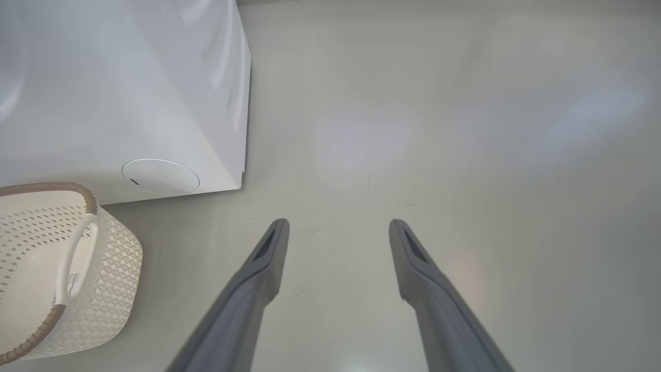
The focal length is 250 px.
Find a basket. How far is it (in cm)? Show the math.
Position in the image: (103, 258)
Endpoints: (71, 183), (71, 353)
Size in pixels = 353 - 183 = 170 px
True size ≈ 20.7 cm
Depth = focal length · true size / size in pixels = 250 · 20.7 / 170 = 30.4 cm
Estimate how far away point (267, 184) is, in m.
0.474
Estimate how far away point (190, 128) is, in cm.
31.1
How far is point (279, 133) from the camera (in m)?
0.542
